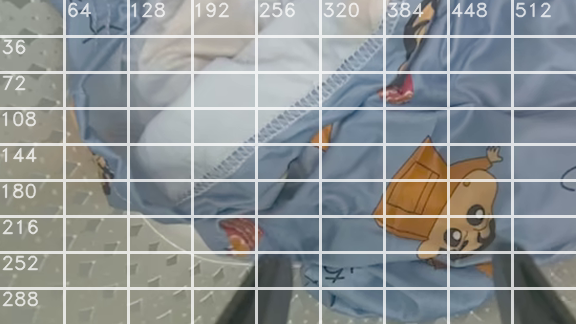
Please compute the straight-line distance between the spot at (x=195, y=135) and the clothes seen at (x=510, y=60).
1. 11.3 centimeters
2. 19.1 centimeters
1.
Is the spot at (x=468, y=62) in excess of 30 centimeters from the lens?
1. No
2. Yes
1.
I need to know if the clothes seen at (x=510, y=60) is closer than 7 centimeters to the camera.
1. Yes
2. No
2.
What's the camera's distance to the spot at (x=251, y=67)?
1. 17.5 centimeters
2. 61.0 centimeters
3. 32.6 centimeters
1.
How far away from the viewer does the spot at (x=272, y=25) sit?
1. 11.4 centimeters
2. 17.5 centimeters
2.
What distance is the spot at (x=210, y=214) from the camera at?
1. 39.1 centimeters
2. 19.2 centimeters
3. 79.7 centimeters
2.
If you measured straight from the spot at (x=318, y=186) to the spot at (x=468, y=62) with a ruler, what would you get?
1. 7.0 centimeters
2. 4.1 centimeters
1.
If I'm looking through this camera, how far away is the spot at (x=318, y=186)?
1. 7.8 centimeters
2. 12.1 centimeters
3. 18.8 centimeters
3.
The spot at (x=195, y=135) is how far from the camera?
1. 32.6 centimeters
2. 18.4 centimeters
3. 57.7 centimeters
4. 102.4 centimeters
2.
